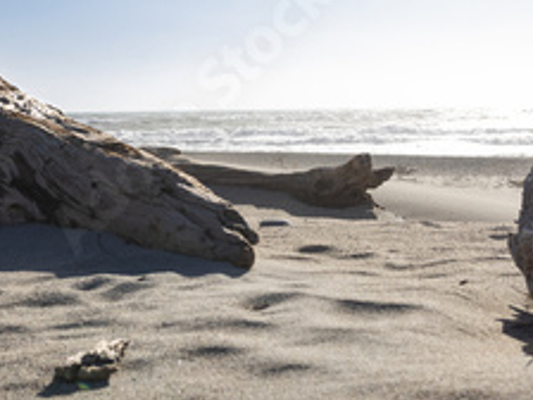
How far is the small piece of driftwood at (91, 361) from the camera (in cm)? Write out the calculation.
Edge pixels: (53, 380), (129, 344)
Physical size ≈ 27.6 cm
Size in pixels = √((129 − 53)² + (380 − 344)²) = 84 px
Focal length ≈ 640 px
Distance = focal length × physical size / size in pixels = 640 × 27.6 / 84 = 210.3 cm
